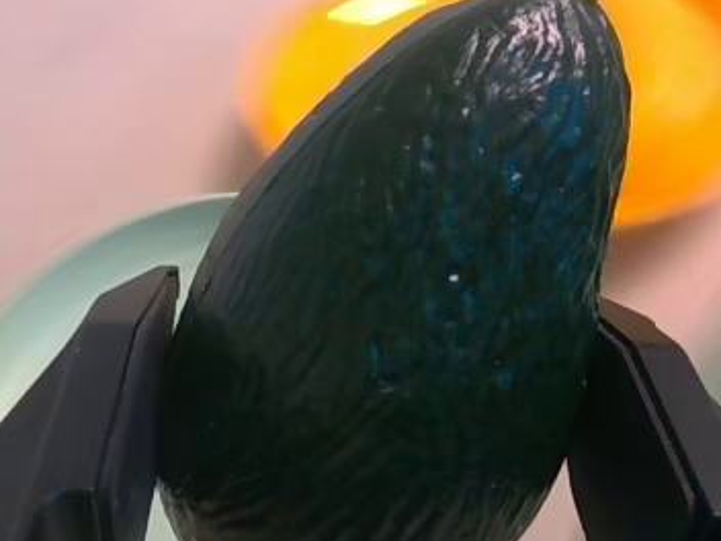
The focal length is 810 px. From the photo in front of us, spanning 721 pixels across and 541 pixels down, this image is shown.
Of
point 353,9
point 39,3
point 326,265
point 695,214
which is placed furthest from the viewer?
point 39,3

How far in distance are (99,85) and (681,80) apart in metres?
0.27

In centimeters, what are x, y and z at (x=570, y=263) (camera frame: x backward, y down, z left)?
(-10.0, -0.1, -2.5)

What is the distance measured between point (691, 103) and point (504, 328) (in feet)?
0.76

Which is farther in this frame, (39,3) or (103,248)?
(39,3)

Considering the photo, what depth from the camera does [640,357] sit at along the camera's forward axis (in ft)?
0.35

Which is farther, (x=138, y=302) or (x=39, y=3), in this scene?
(x=39, y=3)

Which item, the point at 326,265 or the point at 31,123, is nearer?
the point at 326,265

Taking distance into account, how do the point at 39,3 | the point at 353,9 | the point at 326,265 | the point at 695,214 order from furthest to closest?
the point at 39,3, the point at 353,9, the point at 695,214, the point at 326,265

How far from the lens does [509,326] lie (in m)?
0.10

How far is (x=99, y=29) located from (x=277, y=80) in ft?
0.53

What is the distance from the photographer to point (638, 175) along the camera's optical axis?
27.8 cm

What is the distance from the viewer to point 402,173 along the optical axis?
0.09 meters

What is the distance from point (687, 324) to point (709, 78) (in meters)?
0.10

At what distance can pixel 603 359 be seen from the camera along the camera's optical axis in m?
0.11

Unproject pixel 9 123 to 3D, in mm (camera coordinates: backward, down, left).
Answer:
(-398, -75, 179)

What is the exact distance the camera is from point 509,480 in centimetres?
10.5

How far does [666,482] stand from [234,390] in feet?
0.17

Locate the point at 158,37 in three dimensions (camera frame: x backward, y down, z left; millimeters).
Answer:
(-421, -123, 108)

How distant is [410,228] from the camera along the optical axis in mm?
95

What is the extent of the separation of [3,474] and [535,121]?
71 mm

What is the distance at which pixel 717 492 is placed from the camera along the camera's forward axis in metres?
0.09

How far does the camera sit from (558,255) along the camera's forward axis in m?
0.10
